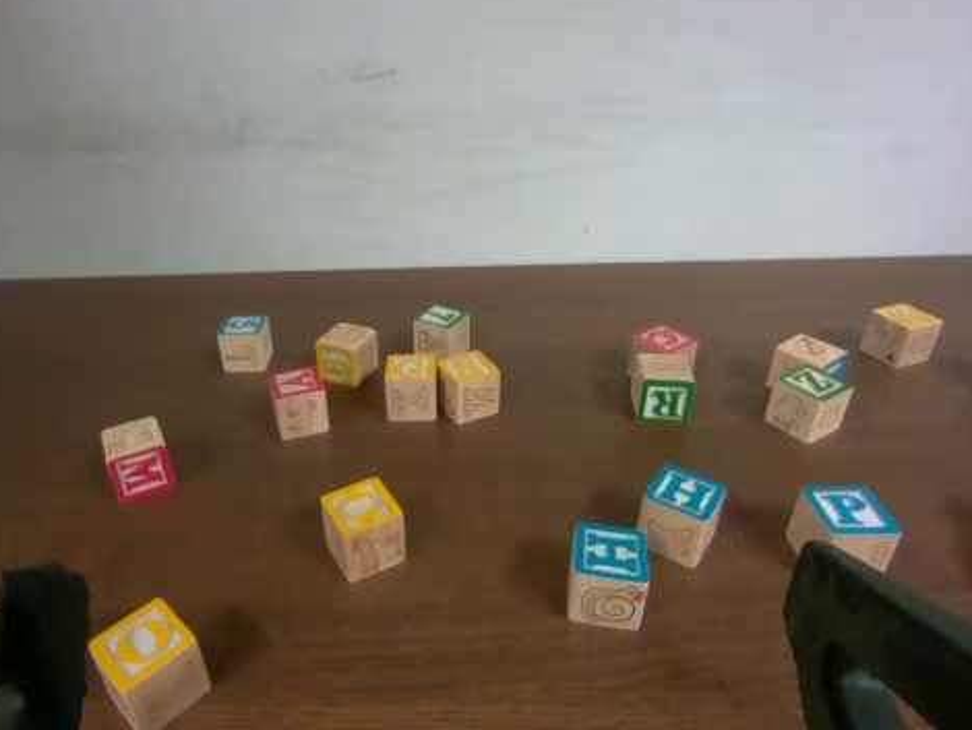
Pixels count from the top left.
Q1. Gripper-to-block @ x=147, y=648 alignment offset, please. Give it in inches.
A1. Slide 3.9 inches to the left and 5.3 inches down.

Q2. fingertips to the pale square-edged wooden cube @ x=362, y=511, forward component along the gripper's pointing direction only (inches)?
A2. The pale square-edged wooden cube @ x=362, y=511: 6.9 inches.

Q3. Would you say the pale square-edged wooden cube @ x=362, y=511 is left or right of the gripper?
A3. Left, no doubt.

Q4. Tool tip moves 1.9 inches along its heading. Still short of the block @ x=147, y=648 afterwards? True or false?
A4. True.

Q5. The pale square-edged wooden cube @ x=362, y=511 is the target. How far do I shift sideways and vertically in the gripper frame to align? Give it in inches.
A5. The in-plane displacement from the gripper axis to the pale square-edged wooden cube @ x=362, y=511 amounts to 1.0 inches to the left and 5.0 inches down.

